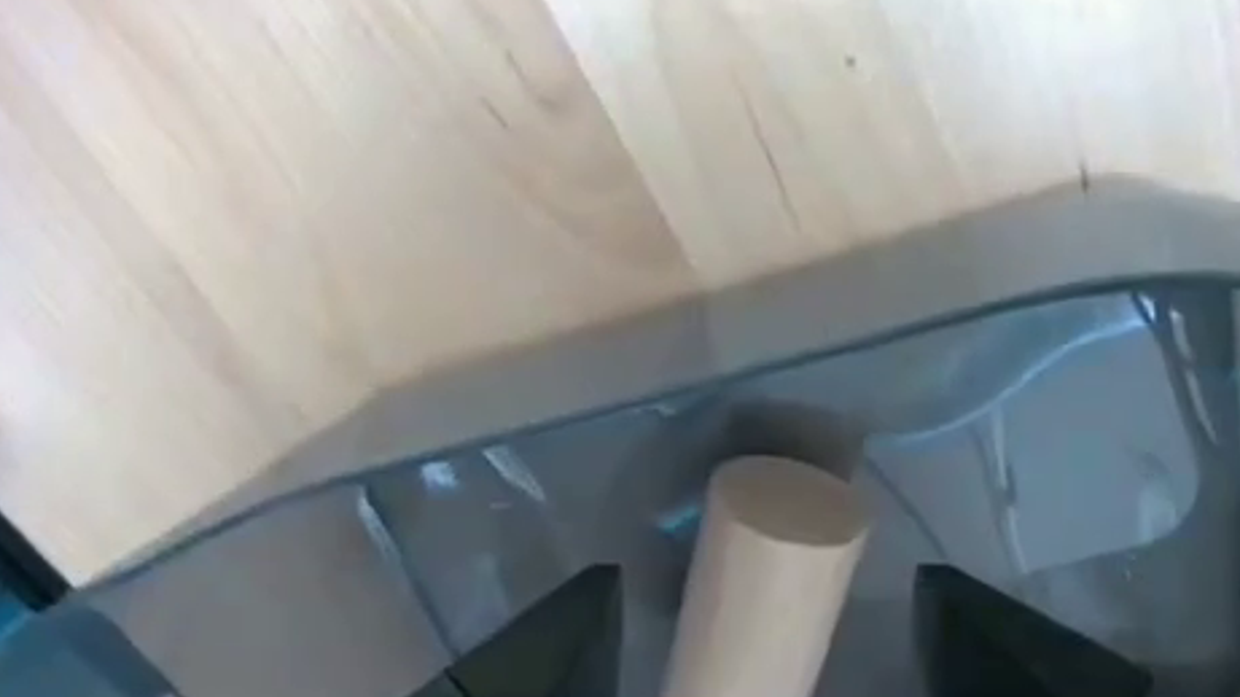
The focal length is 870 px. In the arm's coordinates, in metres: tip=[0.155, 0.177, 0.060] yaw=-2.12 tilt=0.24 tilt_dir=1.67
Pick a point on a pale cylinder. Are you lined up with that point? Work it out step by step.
Pale cylinder: at (778, 550)
Going straight down, the gripper lands at: (805, 384)
Gap right in the image ≈ -0.001 m
Gap up in the image ≈ -0.016 m
Image right, in the arm's axes = (cos(yaw), sin(yaw)) = (cos(-2.12), sin(-2.12)) = (-0.522, -0.853)
Image up, in the arm's axes = (-sin(yaw), cos(yaw)) = (0.853, -0.522)
Move = gap right × image right + gap up × image up = -0.001 × (-0.522, -0.853) + (-0.016) × (0.853, -0.522) = (-0.013, 0.009) m
Target = tip + move = (0.155, 0.177) + (-0.013, 0.009) = (0.142, 0.186) m
Distance to move = √((-0.013)² + 0.009²) = 0.016 m
Lined up (within 0.02 m)? 0.016 < 0.02, so yes
